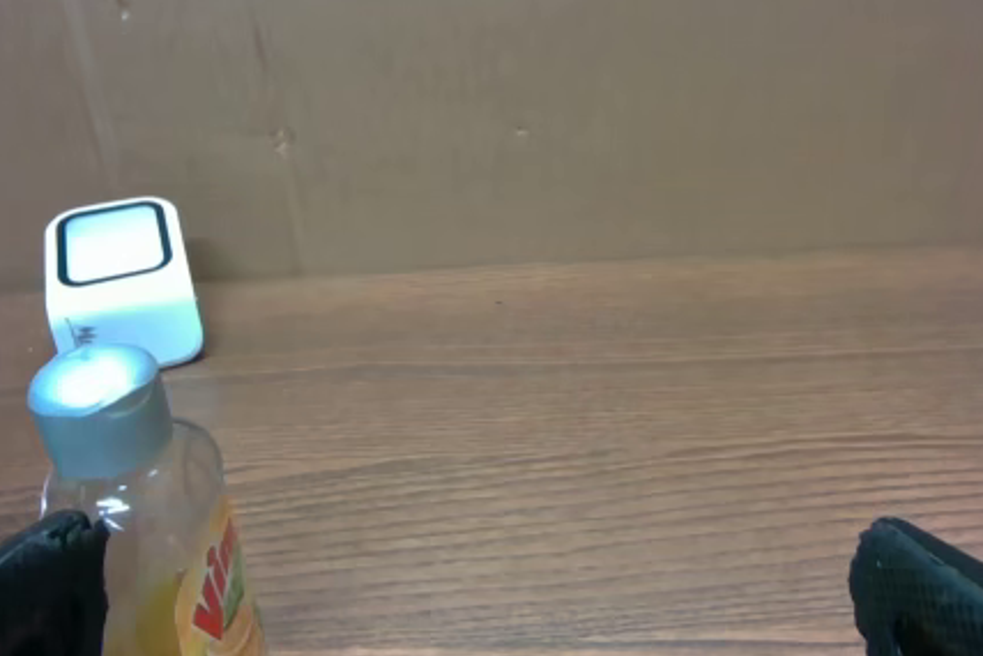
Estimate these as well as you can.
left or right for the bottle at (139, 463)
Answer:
left
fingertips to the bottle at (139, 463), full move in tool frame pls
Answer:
9.2 cm left, 5.0 cm down, 8.0 cm forward
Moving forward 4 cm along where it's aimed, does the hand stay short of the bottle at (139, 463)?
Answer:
yes
